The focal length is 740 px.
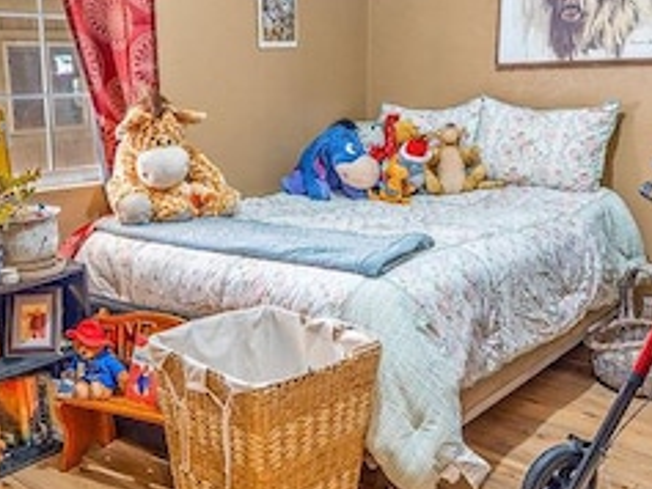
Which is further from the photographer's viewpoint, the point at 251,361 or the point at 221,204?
the point at 221,204

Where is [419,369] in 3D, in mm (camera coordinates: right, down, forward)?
(216, 307, 1895)

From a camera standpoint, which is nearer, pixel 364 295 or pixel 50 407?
pixel 364 295

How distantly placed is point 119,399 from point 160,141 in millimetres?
959

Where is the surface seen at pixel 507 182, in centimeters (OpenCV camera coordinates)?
(76, -27, 338)

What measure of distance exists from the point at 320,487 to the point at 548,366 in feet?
5.20

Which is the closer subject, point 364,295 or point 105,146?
point 364,295

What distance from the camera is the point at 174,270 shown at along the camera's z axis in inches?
88.2

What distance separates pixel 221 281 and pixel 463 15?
214 centimetres

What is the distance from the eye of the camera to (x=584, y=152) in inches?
127

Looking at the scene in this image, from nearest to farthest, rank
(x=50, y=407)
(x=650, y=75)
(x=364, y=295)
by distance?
(x=364, y=295) → (x=50, y=407) → (x=650, y=75)

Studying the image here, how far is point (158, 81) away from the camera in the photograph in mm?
2825

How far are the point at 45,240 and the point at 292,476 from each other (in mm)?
1056

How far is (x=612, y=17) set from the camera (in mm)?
3242

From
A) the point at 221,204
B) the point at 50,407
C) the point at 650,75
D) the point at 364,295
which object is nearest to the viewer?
the point at 364,295

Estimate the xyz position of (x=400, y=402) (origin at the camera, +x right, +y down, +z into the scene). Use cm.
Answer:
(17, 38, 186)

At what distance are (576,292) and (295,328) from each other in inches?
48.7

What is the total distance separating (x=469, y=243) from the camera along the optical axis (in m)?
2.33

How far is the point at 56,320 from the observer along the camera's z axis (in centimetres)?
221

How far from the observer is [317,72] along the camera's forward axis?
3.69 meters

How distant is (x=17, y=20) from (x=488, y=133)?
2064 millimetres

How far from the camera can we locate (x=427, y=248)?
87.3 inches

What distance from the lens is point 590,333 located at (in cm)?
307
